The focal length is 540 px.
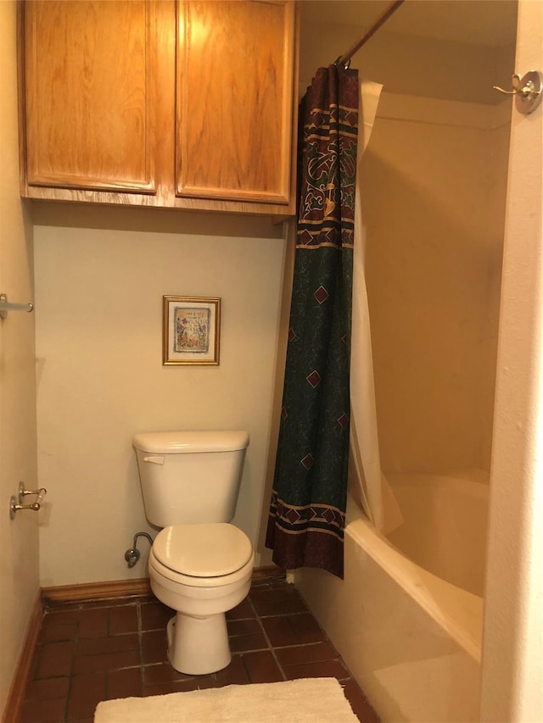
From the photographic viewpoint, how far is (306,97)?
6.57 feet

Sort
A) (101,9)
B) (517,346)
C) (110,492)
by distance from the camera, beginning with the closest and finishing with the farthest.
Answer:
(517,346) < (101,9) < (110,492)

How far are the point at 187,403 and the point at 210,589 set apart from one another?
83 centimetres

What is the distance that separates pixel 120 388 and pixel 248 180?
39.0 inches

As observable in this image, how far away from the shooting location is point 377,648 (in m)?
1.67

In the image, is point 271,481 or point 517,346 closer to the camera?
point 517,346

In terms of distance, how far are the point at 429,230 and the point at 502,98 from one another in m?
0.68

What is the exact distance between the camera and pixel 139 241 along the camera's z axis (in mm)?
2205

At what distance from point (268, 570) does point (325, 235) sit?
1.56 meters

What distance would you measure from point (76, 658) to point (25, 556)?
0.40 m

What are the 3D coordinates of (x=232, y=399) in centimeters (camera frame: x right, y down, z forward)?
(-17, 17, 237)

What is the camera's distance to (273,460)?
7.95 feet

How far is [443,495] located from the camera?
234 cm

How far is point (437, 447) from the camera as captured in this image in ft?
8.38

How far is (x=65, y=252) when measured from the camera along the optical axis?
2.13 m

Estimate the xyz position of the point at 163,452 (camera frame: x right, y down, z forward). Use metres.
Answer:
(-0.42, 0.36, 2.11)

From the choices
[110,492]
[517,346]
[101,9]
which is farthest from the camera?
[110,492]

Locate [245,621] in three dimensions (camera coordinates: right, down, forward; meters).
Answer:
(-0.10, 1.05, 2.17)

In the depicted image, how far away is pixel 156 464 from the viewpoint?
6.94 ft

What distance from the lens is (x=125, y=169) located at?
6.11 feet

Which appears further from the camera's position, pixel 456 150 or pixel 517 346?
pixel 456 150

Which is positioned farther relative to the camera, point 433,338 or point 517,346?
point 433,338

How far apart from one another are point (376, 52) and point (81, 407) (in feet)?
6.56
